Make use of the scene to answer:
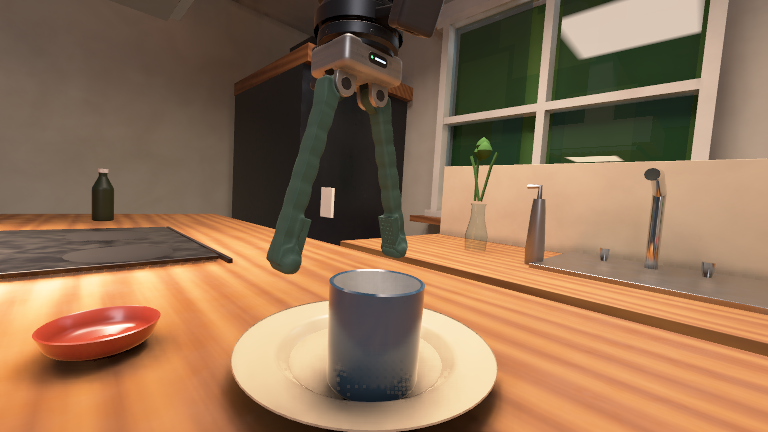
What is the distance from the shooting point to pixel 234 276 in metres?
0.640

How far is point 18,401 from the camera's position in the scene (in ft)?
0.831

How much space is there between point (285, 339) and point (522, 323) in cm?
34.6

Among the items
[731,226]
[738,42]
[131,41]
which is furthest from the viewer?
[131,41]

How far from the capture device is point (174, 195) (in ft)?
9.781

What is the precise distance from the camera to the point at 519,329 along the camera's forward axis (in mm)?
459

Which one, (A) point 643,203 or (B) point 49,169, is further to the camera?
(B) point 49,169

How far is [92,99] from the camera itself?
8.307 ft

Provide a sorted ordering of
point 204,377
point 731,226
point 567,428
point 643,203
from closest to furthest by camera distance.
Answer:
point 567,428
point 204,377
point 731,226
point 643,203

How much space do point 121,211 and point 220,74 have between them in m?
1.570

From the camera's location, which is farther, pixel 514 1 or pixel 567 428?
pixel 514 1

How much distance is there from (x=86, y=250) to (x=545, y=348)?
93.0 cm

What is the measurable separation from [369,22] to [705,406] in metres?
0.454

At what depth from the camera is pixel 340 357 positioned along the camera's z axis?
0.270 metres

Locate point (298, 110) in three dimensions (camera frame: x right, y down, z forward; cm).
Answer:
(-60.4, -74.5, 224.1)

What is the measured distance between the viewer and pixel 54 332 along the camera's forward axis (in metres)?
0.327

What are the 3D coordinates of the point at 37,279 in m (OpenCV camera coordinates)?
(-0.600, 0.110, 0.549)

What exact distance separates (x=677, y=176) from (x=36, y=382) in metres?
1.570

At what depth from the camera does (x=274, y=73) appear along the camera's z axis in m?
2.499

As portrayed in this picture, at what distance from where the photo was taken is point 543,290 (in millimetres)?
759

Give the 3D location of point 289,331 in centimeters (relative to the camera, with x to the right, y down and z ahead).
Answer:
(-11.1, 13.5, 37.1)

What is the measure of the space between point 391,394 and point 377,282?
109mm

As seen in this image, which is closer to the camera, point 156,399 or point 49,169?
point 156,399
